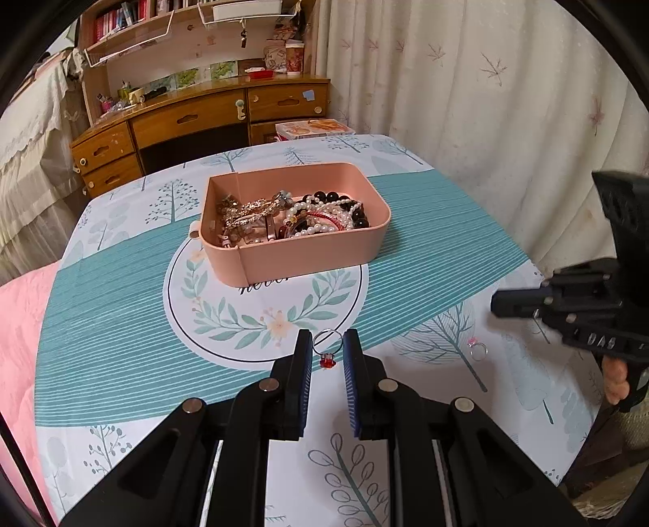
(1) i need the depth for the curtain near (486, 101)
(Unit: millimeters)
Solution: 301 mm
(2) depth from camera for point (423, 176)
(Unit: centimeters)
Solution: 38.0 cm
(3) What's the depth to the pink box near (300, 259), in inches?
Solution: 8.4 in
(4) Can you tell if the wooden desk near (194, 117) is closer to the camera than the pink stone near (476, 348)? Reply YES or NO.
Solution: NO
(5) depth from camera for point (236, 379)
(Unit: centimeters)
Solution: 16.6 cm
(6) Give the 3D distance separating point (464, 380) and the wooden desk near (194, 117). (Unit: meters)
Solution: 1.114 m
